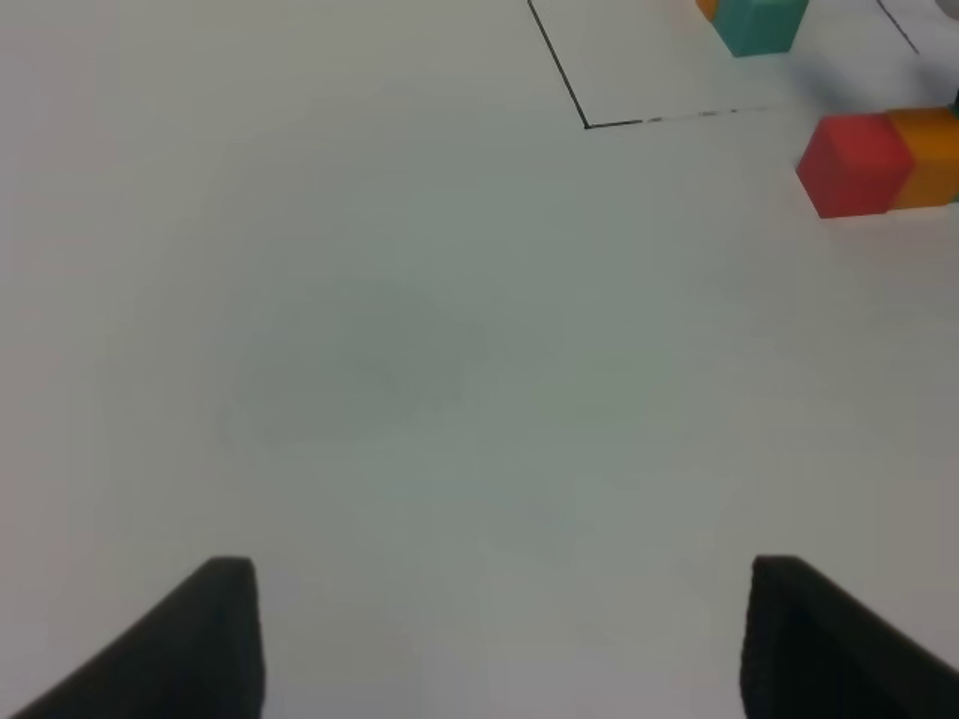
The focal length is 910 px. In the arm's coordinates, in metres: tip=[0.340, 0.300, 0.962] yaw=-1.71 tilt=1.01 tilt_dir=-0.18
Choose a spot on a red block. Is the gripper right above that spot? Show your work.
Red block: pixel (854, 171)
Spot straight below the gripper: below the image
Gap right in the image ≈ 0.201 m
Gap up in the image ≈ 0.304 m
Image right, in the arm's axes = (cos(yaw), sin(yaw)) = (cos(-1.71), sin(-1.71)) = (-0.139, -0.990)
Image up, in the arm's axes = (-sin(yaw), cos(yaw)) = (0.990, -0.139)
Move = gap right × image right + gap up × image up = 0.201 × (-0.139, -0.990) + 0.304 × (0.990, -0.139) = (0.273, -0.241) m
Target = tip + move = (0.340, 0.300) + (0.273, -0.241) = (0.613, 0.059) m
Length of the move = √(0.273² + (-0.241)²) = 0.364 m
Lined up (within 0.02 m)? 0.364 ≥ 0.02, so no
